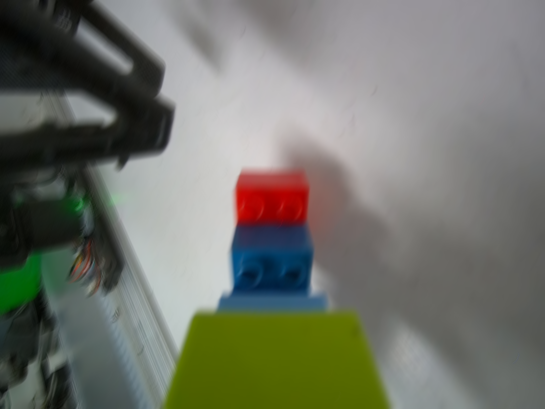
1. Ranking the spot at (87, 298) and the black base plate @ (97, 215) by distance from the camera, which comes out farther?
the spot at (87, 298)
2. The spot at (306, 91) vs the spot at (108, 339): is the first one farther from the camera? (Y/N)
N
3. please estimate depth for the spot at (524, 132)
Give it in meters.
0.073 metres
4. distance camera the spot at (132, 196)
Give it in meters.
0.233 metres
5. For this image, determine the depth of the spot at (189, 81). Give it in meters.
0.158 metres
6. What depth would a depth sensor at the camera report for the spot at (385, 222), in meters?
0.099 metres
